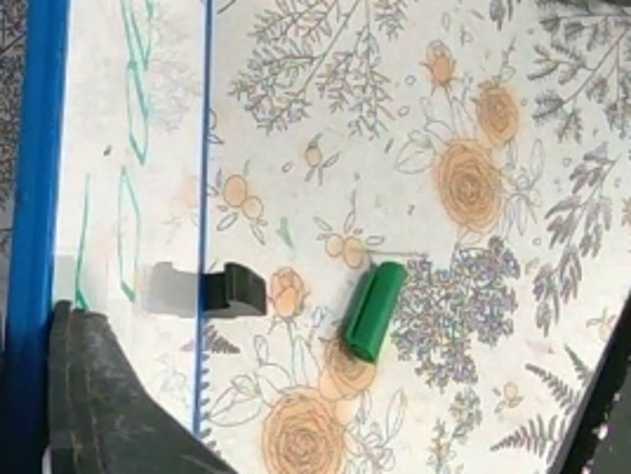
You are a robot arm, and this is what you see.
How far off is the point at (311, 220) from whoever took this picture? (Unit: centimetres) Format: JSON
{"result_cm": 41.5}

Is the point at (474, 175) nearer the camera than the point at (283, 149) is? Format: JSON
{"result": false}

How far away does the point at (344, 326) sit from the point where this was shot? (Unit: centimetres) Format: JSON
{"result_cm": 41.8}

